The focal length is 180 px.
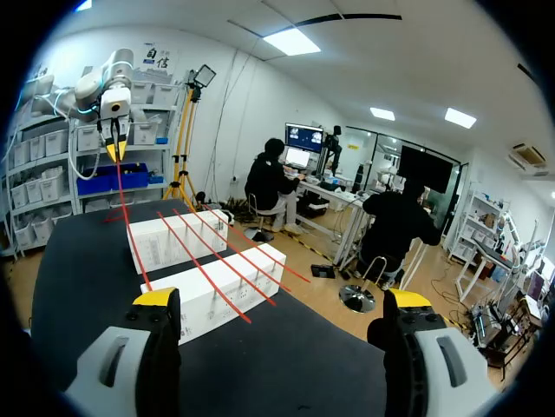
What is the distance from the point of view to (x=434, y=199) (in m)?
3.948

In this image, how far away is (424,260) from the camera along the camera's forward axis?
2361 millimetres

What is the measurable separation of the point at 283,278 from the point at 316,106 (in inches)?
159.40

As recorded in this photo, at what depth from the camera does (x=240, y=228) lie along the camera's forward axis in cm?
231.1

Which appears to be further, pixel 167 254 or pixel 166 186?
pixel 166 186

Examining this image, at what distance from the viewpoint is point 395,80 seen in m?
1.845

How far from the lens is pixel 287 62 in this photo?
2.362 meters

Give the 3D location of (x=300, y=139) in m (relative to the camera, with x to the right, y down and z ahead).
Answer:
(0.256, -1.033, 2.435)

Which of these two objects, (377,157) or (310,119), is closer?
(310,119)

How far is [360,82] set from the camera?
245.2 cm

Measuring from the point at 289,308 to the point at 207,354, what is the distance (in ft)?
0.669

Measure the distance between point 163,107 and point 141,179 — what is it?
76.0 cm

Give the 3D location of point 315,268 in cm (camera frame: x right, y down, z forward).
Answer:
(33.6, 56.5, 179.1)

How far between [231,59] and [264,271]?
3053 millimetres

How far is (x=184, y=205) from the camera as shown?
0.754 metres

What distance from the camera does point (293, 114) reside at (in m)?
3.483

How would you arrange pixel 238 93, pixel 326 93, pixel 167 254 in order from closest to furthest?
1. pixel 167 254
2. pixel 238 93
3. pixel 326 93

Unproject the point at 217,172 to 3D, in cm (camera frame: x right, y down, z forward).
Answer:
(-103.3, -63.6, 272.6)

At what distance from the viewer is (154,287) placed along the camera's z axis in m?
0.205

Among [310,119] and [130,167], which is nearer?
[130,167]

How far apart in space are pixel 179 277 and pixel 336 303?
145.9cm

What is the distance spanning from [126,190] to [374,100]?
444.1 centimetres

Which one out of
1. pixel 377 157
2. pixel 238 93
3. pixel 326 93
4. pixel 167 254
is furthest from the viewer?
pixel 377 157
